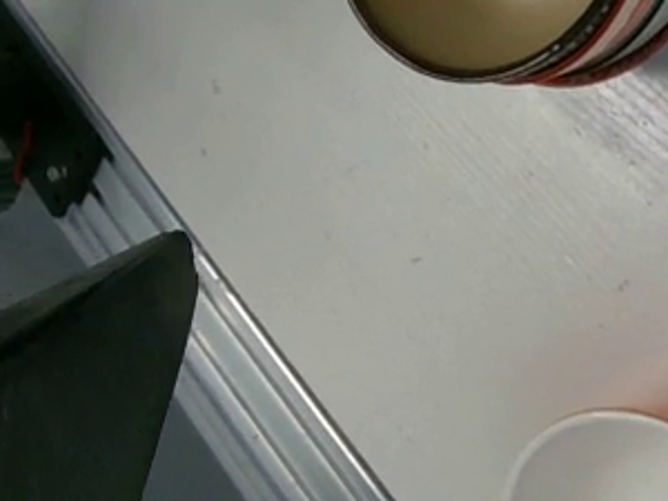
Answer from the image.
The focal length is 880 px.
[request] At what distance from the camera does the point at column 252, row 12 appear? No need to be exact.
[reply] That's 48 centimetres.
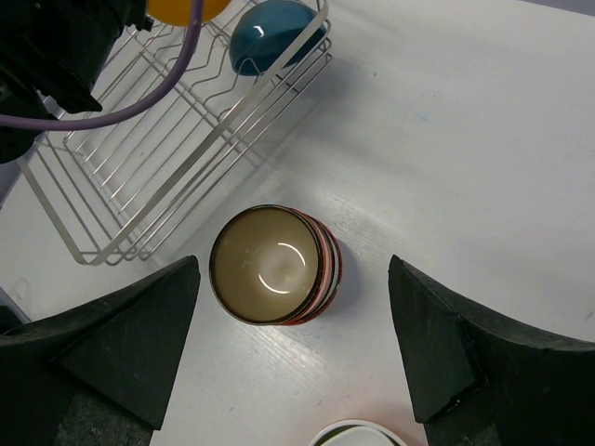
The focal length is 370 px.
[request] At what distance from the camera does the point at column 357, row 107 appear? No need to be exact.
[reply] That's 46 centimetres.
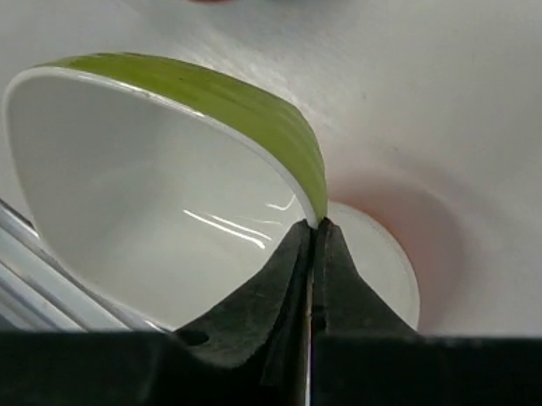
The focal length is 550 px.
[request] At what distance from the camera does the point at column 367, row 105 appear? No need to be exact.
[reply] That's 34 centimetres.
